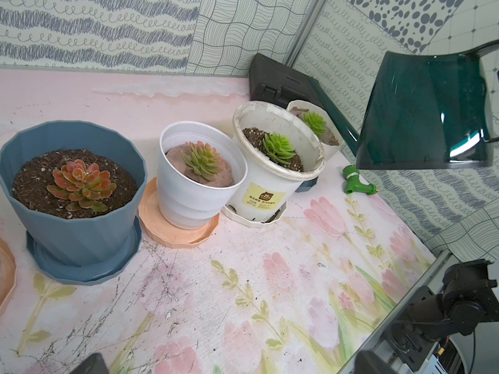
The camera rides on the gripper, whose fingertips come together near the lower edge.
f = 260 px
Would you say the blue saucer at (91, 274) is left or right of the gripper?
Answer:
left
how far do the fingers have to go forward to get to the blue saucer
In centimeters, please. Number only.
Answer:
21
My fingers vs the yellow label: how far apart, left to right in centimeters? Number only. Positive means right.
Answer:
+5
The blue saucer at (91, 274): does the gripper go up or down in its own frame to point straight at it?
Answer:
down
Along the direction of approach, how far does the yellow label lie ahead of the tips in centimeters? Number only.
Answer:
34
